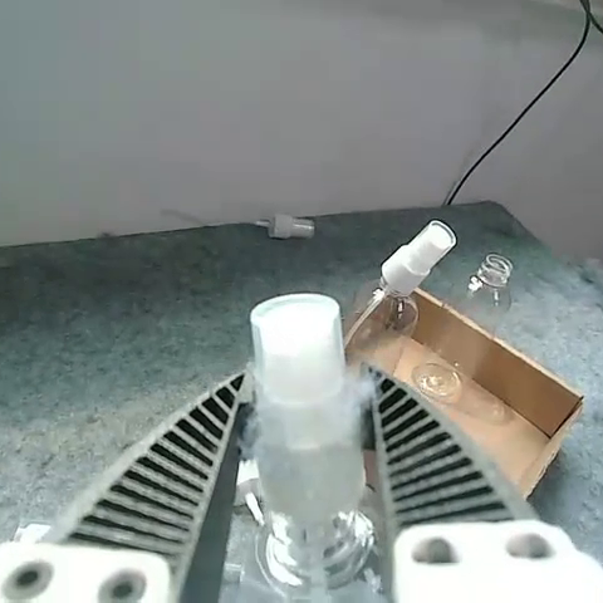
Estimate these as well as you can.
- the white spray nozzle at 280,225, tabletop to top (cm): 1.9
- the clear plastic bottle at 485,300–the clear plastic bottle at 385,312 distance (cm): 8.5
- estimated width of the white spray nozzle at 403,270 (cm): 1.9
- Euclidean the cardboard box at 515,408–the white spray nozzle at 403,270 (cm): 17.5
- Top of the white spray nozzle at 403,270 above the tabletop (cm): 14.4
